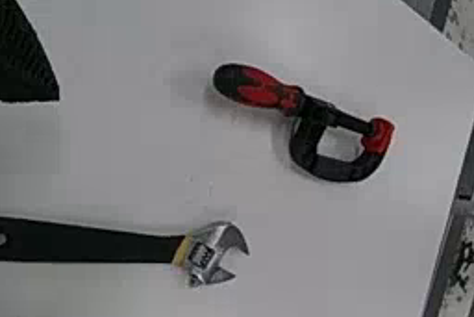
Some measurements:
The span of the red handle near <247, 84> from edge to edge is 22mm.
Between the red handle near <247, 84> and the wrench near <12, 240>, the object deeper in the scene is the red handle.
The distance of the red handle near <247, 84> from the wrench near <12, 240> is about 176mm.
